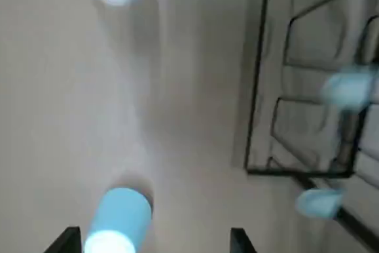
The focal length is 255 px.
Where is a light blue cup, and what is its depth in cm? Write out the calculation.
Position in the image: (117, 229)
Opposite edges: (93, 220), (143, 241)
Size in pixels = sqrt((143 - 93)**2 + (241 - 220)**2) = 54 px
Physical size ~ 6.3 cm
Distance from the camera = focal length * physical size / size in pixels = 255 * 6.3 / 54 = 29.8 cm
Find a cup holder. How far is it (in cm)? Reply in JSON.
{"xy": [300, 107], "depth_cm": 30.0}
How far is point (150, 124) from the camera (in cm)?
31.5
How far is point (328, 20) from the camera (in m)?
0.272
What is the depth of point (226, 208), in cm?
34.3
